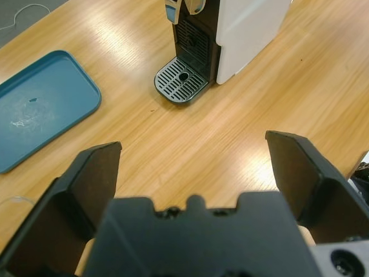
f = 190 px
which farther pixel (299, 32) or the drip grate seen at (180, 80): Pixel (299, 32)
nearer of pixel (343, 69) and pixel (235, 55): Pixel (235, 55)
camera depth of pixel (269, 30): 36 centimetres
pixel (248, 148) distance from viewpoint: 33 centimetres
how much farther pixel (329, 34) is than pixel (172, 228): 37 centimetres
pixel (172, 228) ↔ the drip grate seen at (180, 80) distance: 34 centimetres
